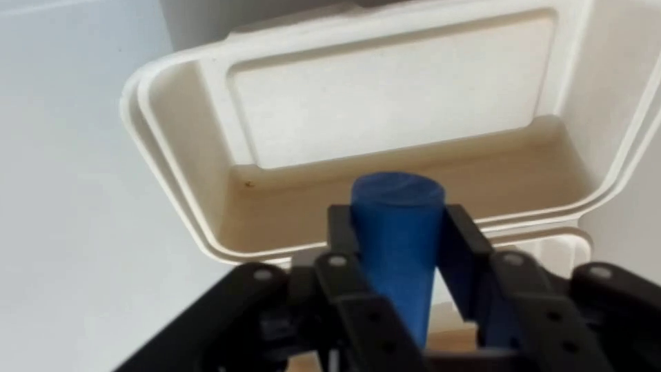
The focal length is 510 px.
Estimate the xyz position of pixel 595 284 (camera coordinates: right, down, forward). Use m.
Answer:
(0.060, 0.022, 0.119)

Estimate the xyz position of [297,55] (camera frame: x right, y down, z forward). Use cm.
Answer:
(-1.7, -6.5, 25.3)

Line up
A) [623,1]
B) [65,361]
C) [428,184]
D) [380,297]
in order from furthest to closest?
[65,361]
[623,1]
[428,184]
[380,297]

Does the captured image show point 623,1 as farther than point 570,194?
No

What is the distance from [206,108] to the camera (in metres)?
0.261

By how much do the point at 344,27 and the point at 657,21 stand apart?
0.135 metres

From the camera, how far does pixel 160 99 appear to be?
0.725 ft

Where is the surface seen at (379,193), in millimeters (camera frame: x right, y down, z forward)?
(16, 2, 164)

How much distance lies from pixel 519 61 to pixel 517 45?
0.011 m

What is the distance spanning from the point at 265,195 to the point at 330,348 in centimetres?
21.0

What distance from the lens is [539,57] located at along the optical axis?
10.72 inches

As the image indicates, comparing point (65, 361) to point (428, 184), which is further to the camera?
point (65, 361)

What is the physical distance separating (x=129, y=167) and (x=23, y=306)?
0.152 metres

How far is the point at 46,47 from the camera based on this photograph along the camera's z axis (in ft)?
0.863

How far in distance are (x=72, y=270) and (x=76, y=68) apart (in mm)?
150

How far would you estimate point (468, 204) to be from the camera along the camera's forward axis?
0.308 meters

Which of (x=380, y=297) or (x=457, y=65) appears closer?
(x=380, y=297)

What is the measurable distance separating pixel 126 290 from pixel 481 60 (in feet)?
0.922

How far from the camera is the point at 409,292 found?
0.165 m

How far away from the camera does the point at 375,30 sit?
0.809 ft

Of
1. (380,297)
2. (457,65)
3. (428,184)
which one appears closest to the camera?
(380,297)

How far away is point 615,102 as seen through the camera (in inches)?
10.25

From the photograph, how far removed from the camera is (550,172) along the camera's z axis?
312 mm
